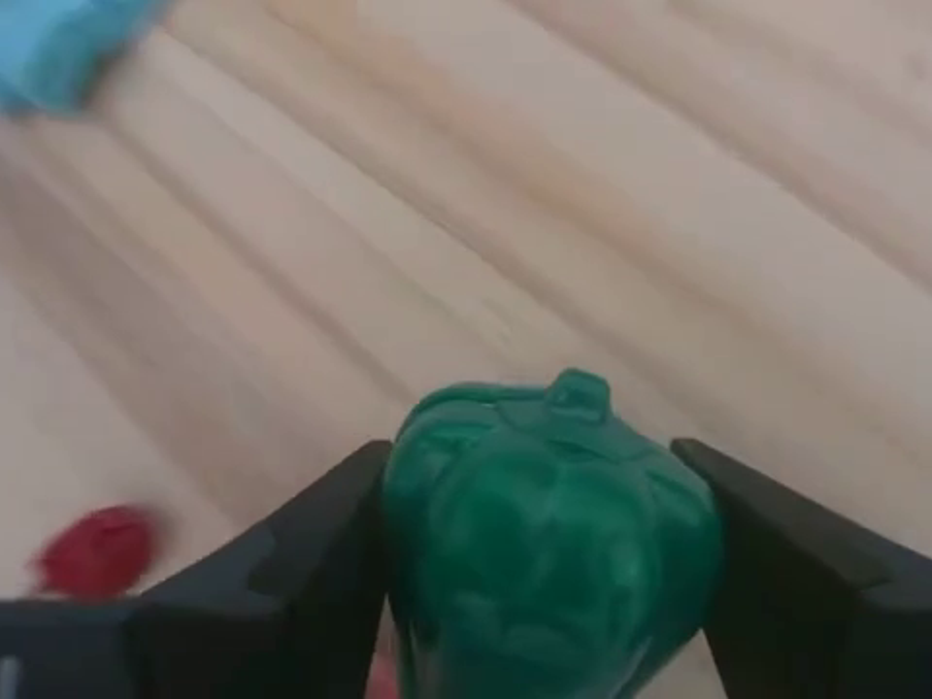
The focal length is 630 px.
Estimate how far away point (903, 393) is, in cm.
13.6
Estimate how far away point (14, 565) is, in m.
0.161
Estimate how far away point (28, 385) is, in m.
0.168
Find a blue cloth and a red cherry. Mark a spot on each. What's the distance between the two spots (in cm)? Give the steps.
Blue cloth: at (30, 47), depth ≈ 17.2 cm
Red cherry: at (96, 560), depth ≈ 14.7 cm
Difference in the image plane ≈ 13.8 cm
Depth difference = 17.2 − 14.7 = 2.5 cm
Distance = √(difference in the image plane² + depth difference²) = √(13.8² + 2.5²) = 14.0 cm
